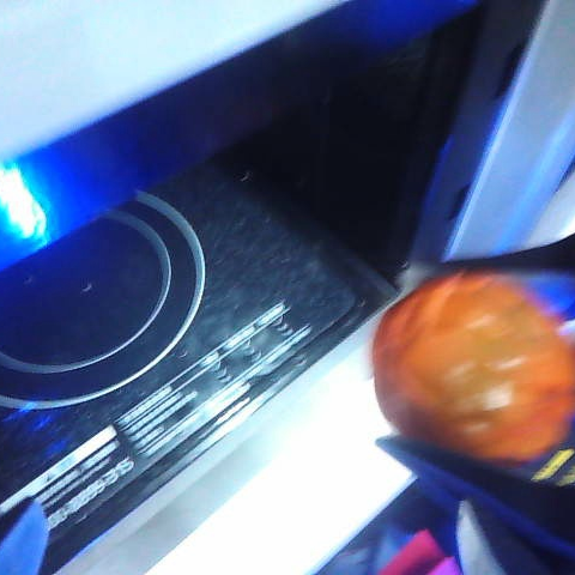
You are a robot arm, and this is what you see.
### How far do I shift left or right to line up with the small round glossy orange at <478, 376> (mm)?
right 67

### How far is the small round glossy orange at <478, 376> in front of your fingers, counting only the direction they point (mm)? Digits only.
80

